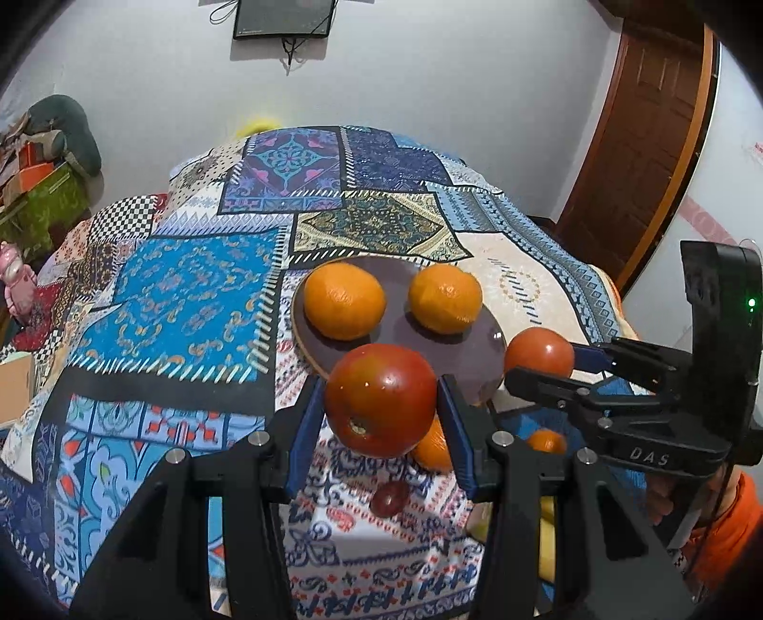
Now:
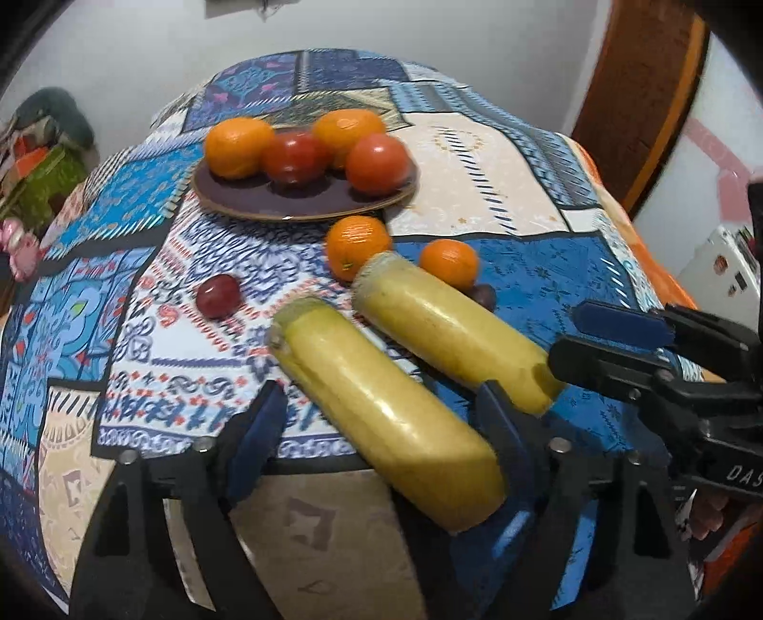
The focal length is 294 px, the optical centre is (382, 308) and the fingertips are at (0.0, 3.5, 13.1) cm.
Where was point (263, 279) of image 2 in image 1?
[413, 473]
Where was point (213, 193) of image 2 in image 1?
[319, 356]
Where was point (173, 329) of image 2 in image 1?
[356, 532]
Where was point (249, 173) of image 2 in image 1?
[355, 338]
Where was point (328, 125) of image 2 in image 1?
[428, 288]
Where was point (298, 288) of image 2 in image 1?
[447, 481]
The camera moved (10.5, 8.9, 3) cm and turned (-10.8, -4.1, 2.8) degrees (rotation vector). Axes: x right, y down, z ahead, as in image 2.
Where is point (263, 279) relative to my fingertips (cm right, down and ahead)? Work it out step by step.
Same point in image 1: (413, 473)
Lens distortion: too large to triangulate
Depth by eye ≈ 15.3 cm
Right of the camera ≈ -6.6 cm
Down from the camera ≈ -1.6 cm
Offset = (right, down, depth) - fingertips = (-6.6, -1.6, 15.3) - (0.0, 3.5, 13.1) = (-6.6, -5.1, 2.2) cm
If I closed now, would that point be between the fingertips? no
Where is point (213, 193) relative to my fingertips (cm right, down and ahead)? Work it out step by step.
Same point in image 1: (319, 356)
Lens distortion: too large to triangulate
Depth by eye ≈ 18.3 cm
Right of the camera ≈ -12.8 cm
Down from the camera ≈ -8.7 cm
Offset = (right, down, depth) - fingertips = (-12.8, -8.7, 18.3) - (0.0, 3.5, 13.1) = (-12.8, -12.2, 5.2) cm
If I closed now, would that point be between the fingertips? no
